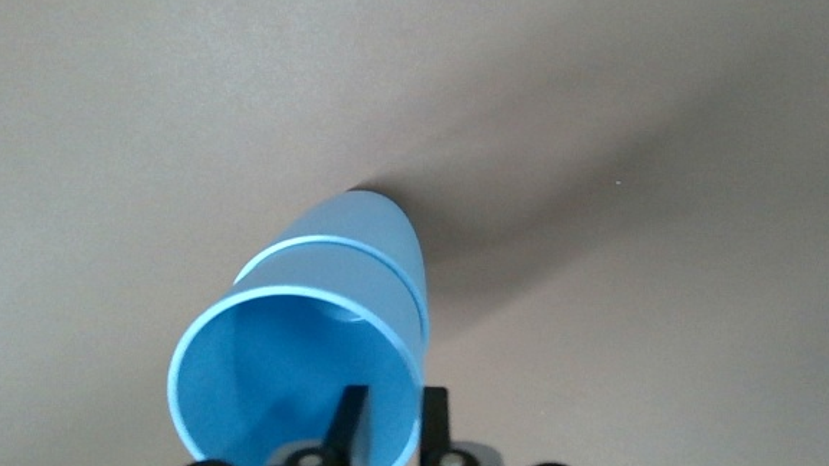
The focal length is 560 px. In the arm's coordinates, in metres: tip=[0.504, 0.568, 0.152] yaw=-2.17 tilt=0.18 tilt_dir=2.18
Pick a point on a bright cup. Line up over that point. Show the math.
Bright cup: at (324, 314)
Where the gripper would land: (398, 422)
Error right in the picture ≈ -0.047 m
Error up in the picture ≈ -0.014 m, after correcting for the viewing angle (in raw pixels, the point is above the landing spot)
Picture right, in the arm's axes = (cos(yaw), sin(yaw)) = (cos(-2.17), sin(-2.17)) = (-0.564, -0.826)
Picture up, in the arm's axes = (-sin(yaw), cos(yaw)) = (0.826, -0.564)
Move = error right * picture right + error up * picture up = -0.047 * (-0.564, -0.826) + (-0.014) * (0.826, -0.564) = (0.015, 0.047) m
Goal = tip + move = (0.504, 0.568) + (0.015, 0.047) = (0.519, 0.615) m
Length of the move = sqrt(0.015^2 + 0.047^2) = 0.049 m
Already lined up (within 0.02 m)? 0.049 >= 0.02, so no
